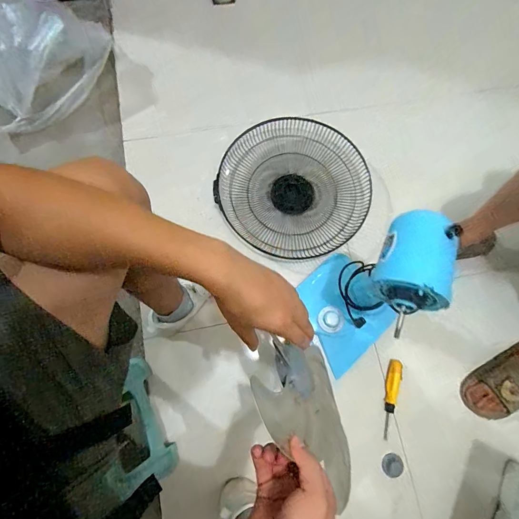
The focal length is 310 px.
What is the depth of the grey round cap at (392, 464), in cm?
76.3
